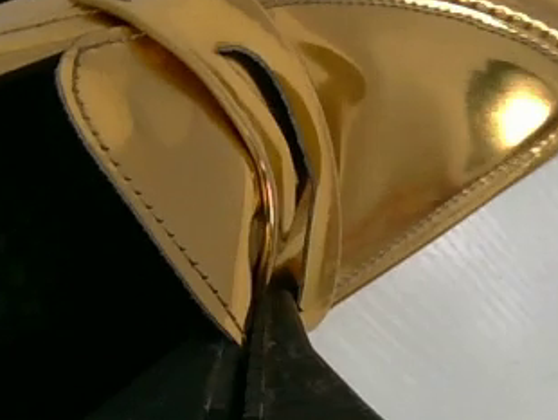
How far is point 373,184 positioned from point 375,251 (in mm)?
17

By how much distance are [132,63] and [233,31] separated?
2.6 cm

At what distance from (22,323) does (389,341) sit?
0.12 meters

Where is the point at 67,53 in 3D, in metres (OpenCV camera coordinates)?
(-0.035, -0.026, 0.118)

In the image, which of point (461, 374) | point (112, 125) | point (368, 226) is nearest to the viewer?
point (112, 125)

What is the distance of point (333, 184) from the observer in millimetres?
157

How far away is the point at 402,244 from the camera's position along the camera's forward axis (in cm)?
18.2

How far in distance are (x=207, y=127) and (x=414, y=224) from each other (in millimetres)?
74

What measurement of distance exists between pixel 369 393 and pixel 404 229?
9.6 centimetres

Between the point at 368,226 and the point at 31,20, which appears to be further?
the point at 368,226

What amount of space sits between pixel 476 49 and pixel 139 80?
9.4 centimetres

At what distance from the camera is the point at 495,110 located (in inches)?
7.13

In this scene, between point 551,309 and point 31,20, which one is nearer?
point 31,20

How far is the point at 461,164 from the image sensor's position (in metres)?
0.18

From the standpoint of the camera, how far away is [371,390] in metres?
0.09

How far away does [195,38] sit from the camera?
5.19 inches

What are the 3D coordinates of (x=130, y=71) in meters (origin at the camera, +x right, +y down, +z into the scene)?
(-0.026, -0.024, 0.122)

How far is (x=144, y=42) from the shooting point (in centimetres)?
12.7

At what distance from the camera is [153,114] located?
0.393ft

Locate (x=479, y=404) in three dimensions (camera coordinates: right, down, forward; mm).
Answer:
(72, 70, 250)

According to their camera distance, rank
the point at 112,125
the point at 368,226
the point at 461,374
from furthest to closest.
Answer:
the point at 461,374, the point at 368,226, the point at 112,125

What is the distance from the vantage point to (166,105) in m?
0.12

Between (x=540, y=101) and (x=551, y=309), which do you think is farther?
(x=551, y=309)
